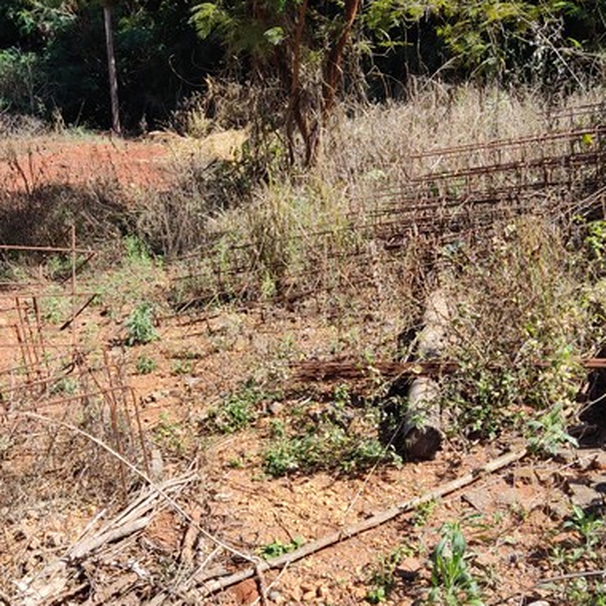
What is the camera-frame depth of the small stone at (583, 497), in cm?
337.9
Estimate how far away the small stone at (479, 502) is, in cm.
345.4
